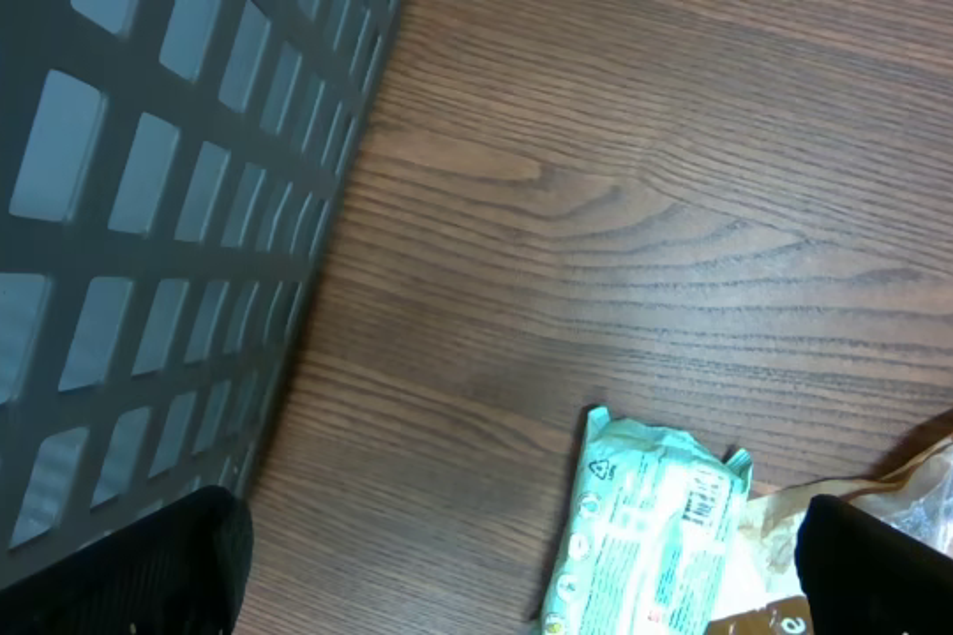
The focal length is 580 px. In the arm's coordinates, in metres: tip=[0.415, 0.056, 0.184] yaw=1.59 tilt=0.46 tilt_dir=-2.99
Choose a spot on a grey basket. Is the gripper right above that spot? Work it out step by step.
Grey basket: pixel (157, 115)
Where the gripper would land: (537, 387)
Error right in the picture ≈ -0.077 m
Error up in the picture ≈ 0.075 m
Picture right, in the arm's axes = (cos(yaw), sin(yaw)) = (cos(1.59), sin(1.59)) = (-0.019, 1.000)
Picture up, in the arm's axes = (-sin(yaw), cos(yaw)) = (-1.000, -0.019)
Move = error right × picture right + error up × picture up = -0.077 × (-0.019, 1.000) + 0.075 × (-1.000, -0.019) = (-0.074, -0.078) m
New position = tip + move = (0.415, 0.056) + (-0.074, -0.078) = (0.341, -0.022) m
Distance to move = √((-0.074)² + (-0.078)²) = 0.108 m
Lined up (within 0.02 m)? 0.108 ≥ 0.02, so no
